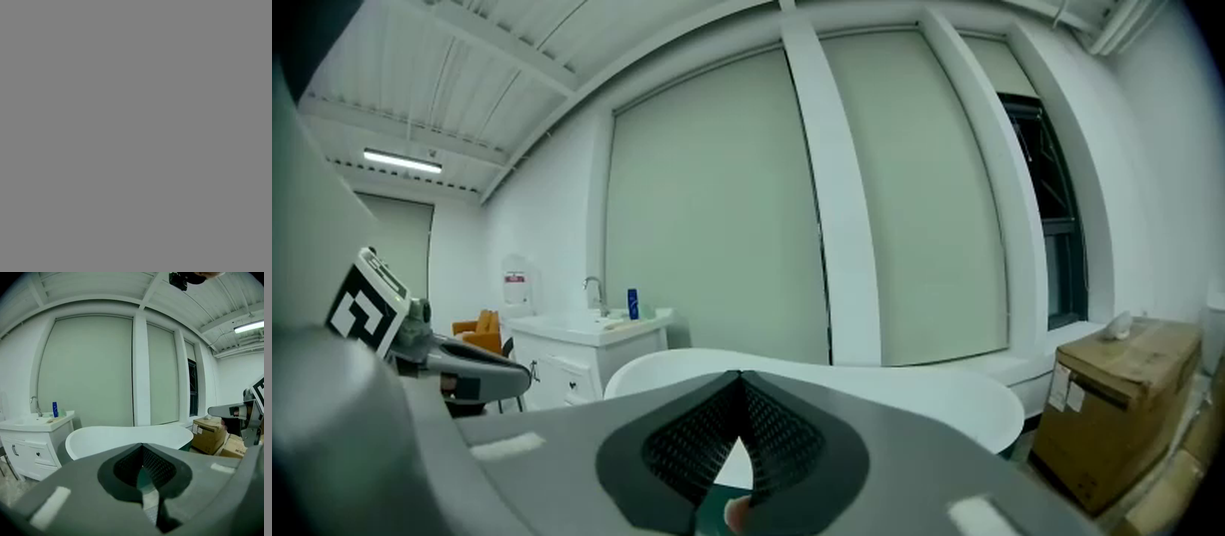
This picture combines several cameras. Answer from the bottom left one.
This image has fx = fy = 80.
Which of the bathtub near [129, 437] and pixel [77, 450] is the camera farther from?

the bathtub near [129, 437]

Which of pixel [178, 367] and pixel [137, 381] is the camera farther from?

pixel [178, 367]

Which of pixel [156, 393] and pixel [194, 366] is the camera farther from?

pixel [194, 366]

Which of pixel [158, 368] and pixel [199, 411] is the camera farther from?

pixel [199, 411]

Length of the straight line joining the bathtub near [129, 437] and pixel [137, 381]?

0.73 metres

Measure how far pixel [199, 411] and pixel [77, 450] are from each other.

2.38 metres

